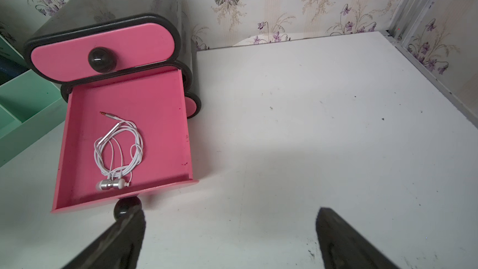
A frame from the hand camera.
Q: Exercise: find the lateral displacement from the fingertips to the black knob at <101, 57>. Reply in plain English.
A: To line the gripper up with the black knob at <101, 57>, it needs to move 15.5 centimeters left.
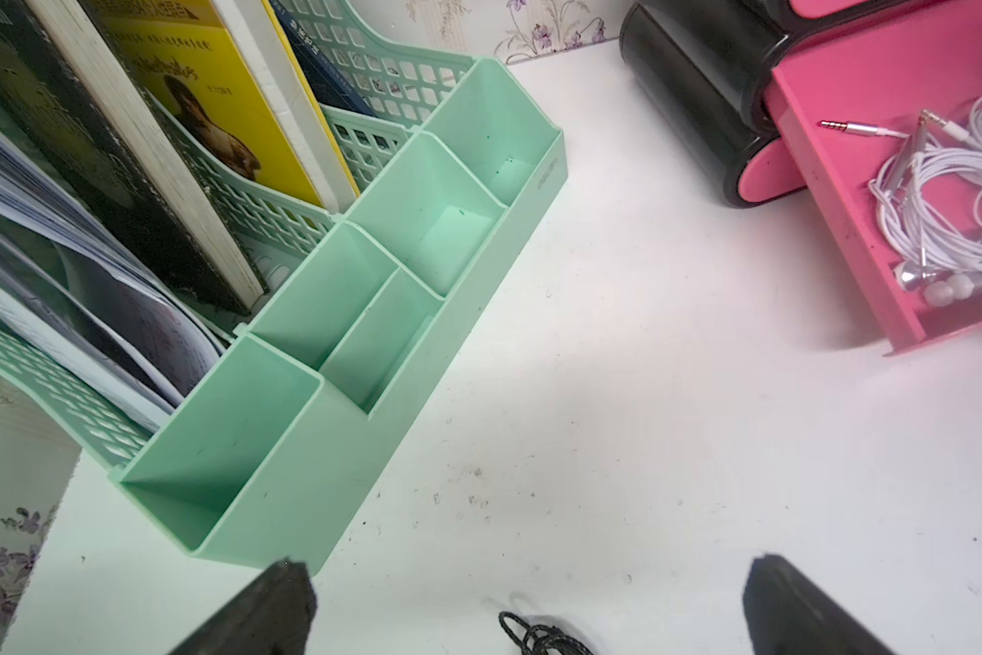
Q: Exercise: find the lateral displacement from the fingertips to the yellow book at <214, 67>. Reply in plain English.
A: To line the gripper up with the yellow book at <214, 67>, it needs to move 20.0 centimeters left.
